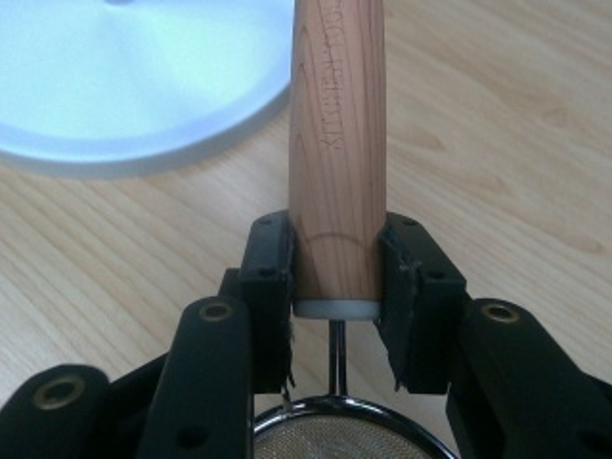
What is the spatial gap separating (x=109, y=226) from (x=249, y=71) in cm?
9.5

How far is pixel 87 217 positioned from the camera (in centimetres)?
16.8

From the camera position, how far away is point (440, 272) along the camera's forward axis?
0.078 m

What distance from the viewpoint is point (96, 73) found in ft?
0.612

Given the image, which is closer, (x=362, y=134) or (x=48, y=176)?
(x=362, y=134)

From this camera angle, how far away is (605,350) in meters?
0.171

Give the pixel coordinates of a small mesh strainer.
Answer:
(337, 435)

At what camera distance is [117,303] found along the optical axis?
0.155 meters

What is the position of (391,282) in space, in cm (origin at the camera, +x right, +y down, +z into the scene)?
(1.8, 1.1, 9.0)

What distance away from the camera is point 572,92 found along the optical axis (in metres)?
0.229

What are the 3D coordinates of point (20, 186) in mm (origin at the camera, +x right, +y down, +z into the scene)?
(-121, -18, 170)

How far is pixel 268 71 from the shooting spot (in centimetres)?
19.6

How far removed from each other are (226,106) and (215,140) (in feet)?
0.058

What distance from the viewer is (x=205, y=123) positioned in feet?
0.590

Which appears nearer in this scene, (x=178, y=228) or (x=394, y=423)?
(x=394, y=423)

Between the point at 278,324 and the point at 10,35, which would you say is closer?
the point at 278,324

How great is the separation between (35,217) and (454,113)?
0.199 metres

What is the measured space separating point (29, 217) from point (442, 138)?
0.189 m
